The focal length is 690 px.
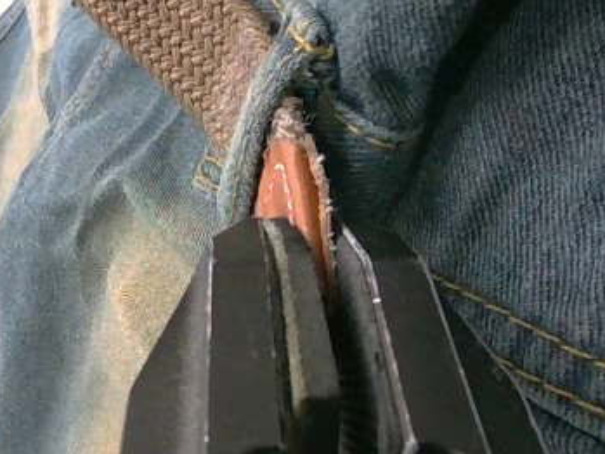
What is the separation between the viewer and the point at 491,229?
0.099 metres

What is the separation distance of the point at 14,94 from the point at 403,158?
340 millimetres

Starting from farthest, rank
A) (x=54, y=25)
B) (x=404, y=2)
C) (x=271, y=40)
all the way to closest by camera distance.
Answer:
(x=54, y=25) → (x=271, y=40) → (x=404, y=2)

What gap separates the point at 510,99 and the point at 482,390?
0.049 m

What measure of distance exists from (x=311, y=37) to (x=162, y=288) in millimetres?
88

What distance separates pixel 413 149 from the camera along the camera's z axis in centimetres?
10.6

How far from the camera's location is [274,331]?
2.60 inches

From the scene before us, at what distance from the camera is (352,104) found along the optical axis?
3.94 inches

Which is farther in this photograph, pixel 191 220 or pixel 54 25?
pixel 54 25

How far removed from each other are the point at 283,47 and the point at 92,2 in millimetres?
77

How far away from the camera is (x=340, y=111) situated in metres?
0.101

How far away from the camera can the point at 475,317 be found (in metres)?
0.100

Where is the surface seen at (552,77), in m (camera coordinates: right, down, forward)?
(0.034, -0.020, 0.095)

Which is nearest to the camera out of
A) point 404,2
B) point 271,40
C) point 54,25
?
point 404,2

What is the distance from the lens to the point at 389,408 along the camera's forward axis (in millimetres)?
62

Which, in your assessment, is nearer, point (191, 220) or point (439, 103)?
point (439, 103)

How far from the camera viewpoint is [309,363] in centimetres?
6.5

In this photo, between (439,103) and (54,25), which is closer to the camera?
(439,103)

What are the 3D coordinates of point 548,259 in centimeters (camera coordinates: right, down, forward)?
(3.3, 0.4, 9.3)

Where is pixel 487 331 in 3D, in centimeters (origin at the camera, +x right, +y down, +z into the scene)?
(2.6, 1.5, 9.9)

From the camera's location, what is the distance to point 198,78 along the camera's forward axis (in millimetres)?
133

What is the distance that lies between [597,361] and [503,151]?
3.1 centimetres

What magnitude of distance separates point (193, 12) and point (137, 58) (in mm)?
22
